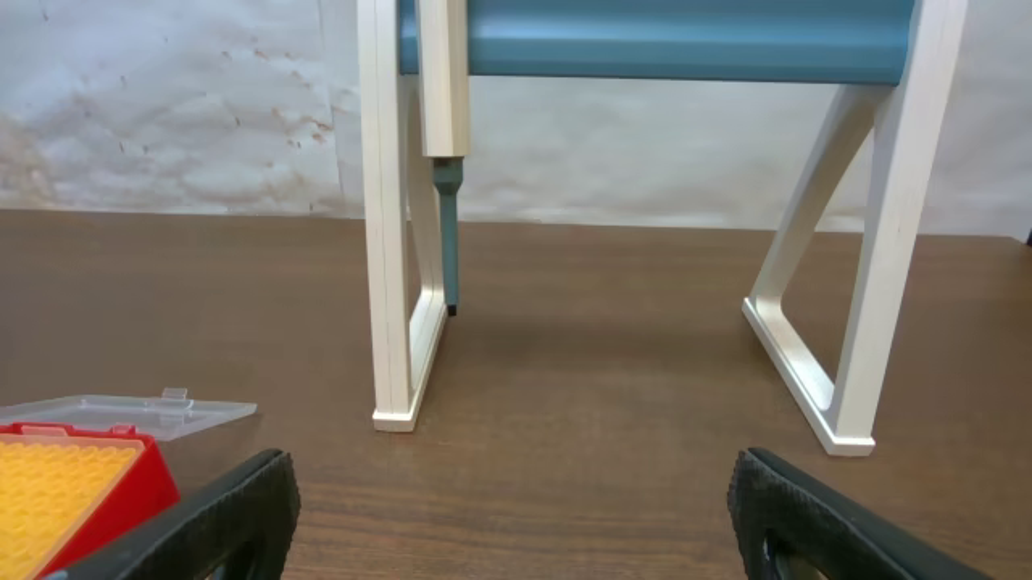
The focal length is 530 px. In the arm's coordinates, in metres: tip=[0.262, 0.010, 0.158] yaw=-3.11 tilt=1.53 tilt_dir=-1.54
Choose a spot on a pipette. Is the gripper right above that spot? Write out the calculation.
Pipette: pixel (445, 145)
Spot straight below the gripper: below the picture
Gap right in the picture ≈ -0.037 m
Gap up in the picture ≈ 0.187 m
Picture right, in the arm's axes = (cos(yaw), sin(yaw)) = (cos(-3.11), sin(-3.11)) = (-1.000, -0.032)
Picture up, in the arm's axes = (-sin(yaw), cos(yaw)) = (0.032, -1.000)
Move = gap right × picture right + gap up × picture up = -0.037 × (-1.000, -0.032) + 0.187 × (0.032, -1.000) = (0.043, -0.186) m
New position = tip + move = (0.262, 0.010) + (0.043, -0.186) = (0.305, -0.176) m
Distance to move = √(0.043² + (-0.186)²) = 0.191 m
Lined up (within 0.02 m)? 0.191 ≥ 0.02, so no
